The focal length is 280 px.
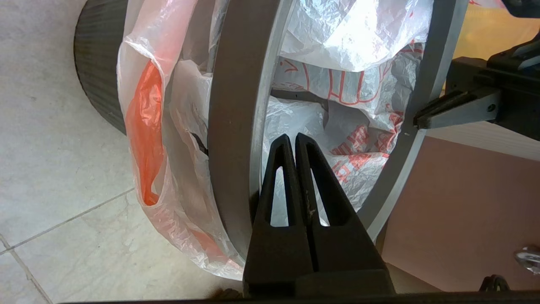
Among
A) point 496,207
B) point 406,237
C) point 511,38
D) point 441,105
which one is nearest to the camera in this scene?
point 441,105

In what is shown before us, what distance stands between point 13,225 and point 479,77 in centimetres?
48.5

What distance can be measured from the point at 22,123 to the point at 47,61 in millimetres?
63

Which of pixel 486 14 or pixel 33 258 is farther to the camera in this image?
pixel 486 14

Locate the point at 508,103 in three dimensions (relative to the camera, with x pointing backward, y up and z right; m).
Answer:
(-0.240, 0.046, 0.211)

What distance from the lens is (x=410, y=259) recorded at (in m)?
1.299

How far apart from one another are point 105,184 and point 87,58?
0.492ft

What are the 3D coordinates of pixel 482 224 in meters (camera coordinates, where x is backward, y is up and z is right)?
(-1.030, -0.263, 0.805)

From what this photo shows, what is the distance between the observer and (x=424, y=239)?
47.89 inches

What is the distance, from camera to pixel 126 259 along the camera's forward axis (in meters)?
0.383

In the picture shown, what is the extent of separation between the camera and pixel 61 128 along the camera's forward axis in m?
0.282

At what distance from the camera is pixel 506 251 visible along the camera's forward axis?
1000mm

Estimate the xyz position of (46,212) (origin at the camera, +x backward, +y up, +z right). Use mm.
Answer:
(-295, -62, -244)

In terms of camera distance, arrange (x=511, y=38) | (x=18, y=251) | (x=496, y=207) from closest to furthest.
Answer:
(x=18, y=251) → (x=511, y=38) → (x=496, y=207)

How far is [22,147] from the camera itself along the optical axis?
0.264 metres

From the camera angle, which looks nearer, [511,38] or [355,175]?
[355,175]

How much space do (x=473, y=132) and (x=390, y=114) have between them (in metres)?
0.557

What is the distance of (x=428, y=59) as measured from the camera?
0.244m

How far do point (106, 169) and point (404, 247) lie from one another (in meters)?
1.355

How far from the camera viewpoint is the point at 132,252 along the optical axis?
0.387 metres

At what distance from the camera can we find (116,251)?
0.368 meters

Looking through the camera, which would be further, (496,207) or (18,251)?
(496,207)

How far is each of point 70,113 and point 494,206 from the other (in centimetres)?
126.3
